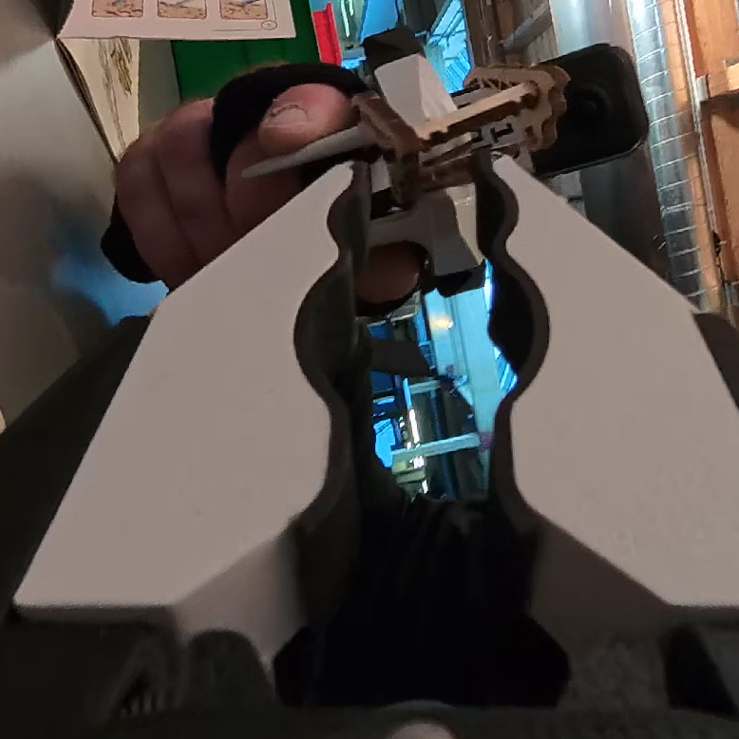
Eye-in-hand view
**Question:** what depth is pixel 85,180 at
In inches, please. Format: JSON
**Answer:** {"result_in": 11.3}

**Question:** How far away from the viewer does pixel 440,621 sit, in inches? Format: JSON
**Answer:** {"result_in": 16.6}

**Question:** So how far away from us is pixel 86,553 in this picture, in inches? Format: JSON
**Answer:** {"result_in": 2.9}

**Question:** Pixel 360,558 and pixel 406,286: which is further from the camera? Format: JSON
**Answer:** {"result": "pixel 360,558"}

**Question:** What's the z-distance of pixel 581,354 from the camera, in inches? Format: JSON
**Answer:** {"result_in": 3.4}

